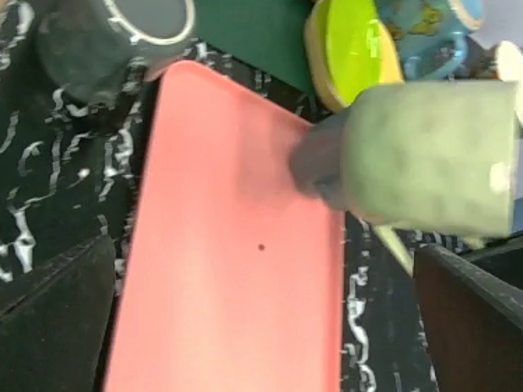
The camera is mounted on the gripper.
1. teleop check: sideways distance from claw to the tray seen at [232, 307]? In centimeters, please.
left 3.3
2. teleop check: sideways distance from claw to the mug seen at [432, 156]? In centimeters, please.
right 8.2
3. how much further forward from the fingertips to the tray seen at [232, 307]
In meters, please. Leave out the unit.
0.132
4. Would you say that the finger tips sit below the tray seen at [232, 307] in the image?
no
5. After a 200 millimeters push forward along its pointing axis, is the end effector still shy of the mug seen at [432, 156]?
no
